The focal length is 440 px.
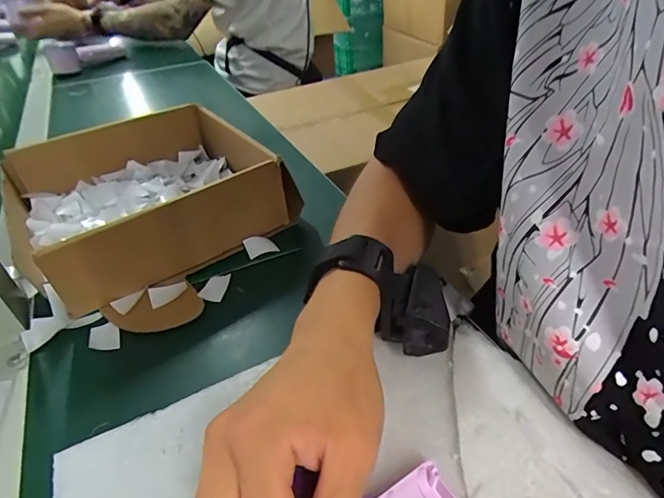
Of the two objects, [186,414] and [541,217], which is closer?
[541,217]

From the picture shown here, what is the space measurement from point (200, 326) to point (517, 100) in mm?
269

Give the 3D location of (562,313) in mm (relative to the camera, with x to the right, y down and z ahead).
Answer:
(120, 34, 221)

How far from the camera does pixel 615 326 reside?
0.207m

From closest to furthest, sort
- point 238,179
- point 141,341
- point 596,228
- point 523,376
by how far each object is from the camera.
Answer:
point 596,228
point 523,376
point 141,341
point 238,179

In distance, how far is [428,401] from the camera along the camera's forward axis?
0.264m

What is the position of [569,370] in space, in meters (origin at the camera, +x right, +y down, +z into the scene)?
(0.123, 0.063, 0.221)

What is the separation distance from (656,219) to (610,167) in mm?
32

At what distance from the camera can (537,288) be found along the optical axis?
230mm

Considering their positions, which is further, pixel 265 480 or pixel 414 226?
pixel 414 226

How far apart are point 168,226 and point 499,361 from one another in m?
0.266

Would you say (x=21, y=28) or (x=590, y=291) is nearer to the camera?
(x=590, y=291)

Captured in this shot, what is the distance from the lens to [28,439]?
10.84 inches

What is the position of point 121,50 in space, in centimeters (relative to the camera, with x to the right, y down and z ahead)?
(-47.2, -44.6, 99.8)

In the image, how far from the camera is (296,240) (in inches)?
16.38

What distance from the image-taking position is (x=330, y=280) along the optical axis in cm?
26.8

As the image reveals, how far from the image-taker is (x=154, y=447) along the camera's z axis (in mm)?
255

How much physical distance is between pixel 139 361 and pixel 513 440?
0.254 metres

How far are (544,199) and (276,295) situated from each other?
0.716ft

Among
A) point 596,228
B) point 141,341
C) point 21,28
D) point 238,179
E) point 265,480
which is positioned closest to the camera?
point 265,480

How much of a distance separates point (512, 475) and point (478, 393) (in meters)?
0.048

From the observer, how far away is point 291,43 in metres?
1.186

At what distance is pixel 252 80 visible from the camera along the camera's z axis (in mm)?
1227
